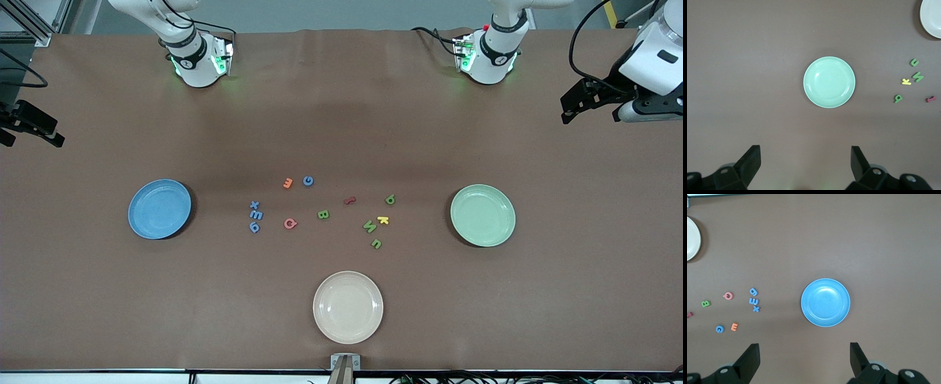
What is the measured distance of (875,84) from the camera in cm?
61.2

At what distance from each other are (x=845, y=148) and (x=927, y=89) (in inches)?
15.95

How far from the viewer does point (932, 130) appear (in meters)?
0.63

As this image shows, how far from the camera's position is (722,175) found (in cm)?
10.0

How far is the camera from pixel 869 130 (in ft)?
2.10

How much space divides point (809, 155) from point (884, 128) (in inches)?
13.27

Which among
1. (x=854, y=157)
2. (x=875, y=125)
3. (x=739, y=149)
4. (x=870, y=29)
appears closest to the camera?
(x=854, y=157)

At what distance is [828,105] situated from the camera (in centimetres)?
61.4

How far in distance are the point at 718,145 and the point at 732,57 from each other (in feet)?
1.29

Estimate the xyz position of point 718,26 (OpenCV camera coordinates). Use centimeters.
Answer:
(-39.0, -28.3, 61.4)

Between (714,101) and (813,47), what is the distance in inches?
18.96

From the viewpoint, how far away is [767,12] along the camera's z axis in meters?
0.60

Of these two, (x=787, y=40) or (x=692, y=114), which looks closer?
(x=787, y=40)

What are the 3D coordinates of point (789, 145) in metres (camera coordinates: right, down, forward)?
(-0.113, 0.211, 0.667)

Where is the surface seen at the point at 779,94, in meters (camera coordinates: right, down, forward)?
(-0.148, -0.010, 0.639)

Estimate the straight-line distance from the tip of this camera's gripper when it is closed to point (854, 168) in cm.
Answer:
5.4

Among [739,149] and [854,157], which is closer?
[854,157]

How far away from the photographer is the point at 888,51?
592mm

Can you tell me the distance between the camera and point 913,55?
59.0 cm

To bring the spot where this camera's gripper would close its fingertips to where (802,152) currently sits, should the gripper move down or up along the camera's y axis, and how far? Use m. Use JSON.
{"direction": "down", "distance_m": 0.180}

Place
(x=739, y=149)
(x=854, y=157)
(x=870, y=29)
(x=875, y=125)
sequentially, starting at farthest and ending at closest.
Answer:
1. (x=739, y=149)
2. (x=875, y=125)
3. (x=870, y=29)
4. (x=854, y=157)

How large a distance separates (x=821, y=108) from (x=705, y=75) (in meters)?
0.51

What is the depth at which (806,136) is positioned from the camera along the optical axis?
0.66 meters

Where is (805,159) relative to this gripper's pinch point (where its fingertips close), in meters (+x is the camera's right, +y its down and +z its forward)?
(-0.034, 0.211, 0.508)

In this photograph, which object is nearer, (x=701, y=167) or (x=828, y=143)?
(x=828, y=143)

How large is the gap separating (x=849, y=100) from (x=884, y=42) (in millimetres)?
263

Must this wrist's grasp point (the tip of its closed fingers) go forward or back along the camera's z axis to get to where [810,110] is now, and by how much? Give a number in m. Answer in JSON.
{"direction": "forward", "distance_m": 0.477}
